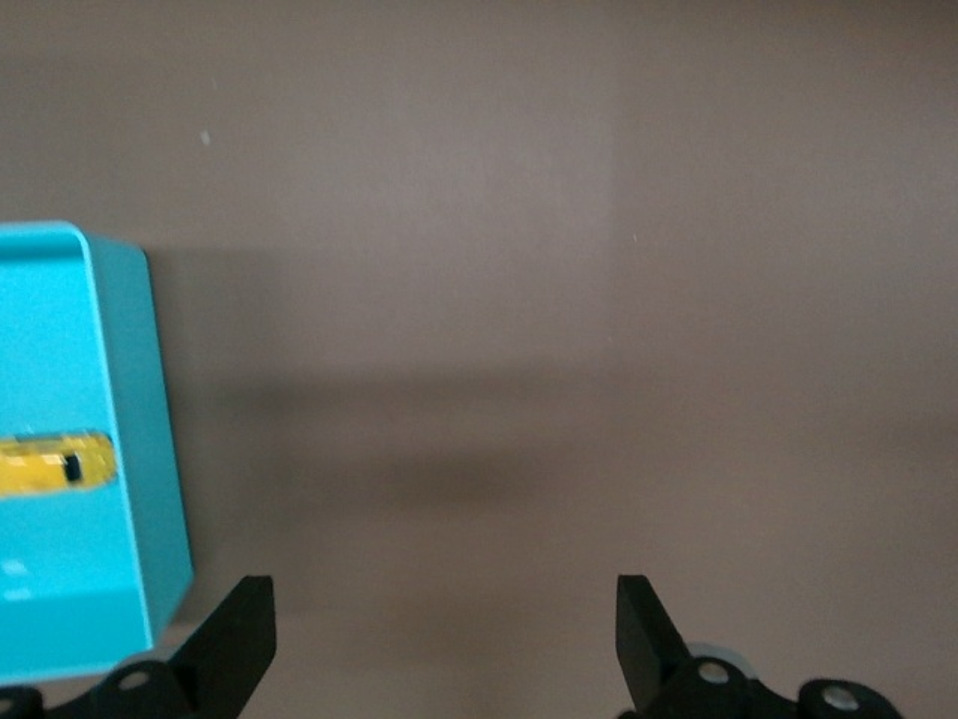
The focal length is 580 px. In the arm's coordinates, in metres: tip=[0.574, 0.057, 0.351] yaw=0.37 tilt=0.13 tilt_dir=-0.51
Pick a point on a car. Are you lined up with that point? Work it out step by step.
Car: at (41, 463)
Where the gripper would land: (437, 362)
Offset right in the picture ≈ -0.308 m
Offset up in the picture ≈ -0.060 m
Picture right, in the arm's axes = (cos(yaw), sin(yaw)) = (cos(0.37), sin(0.37)) = (0.932, 0.362)
Picture up, in the arm's axes = (-sin(yaw), cos(yaw)) = (-0.362, 0.932)
Move = offset right × picture right + offset up × picture up = -0.308 × (0.932, 0.362) + (-0.060) × (-0.362, 0.932) = (-0.265, -0.167) m
New position = tip + move = (0.574, 0.057) + (-0.265, -0.167) = (0.309, -0.110) m
Length of the move = √((-0.265)² + (-0.167)²) = 0.313 m
Lined up (within 0.02 m)? 0.313 ≥ 0.02, so no
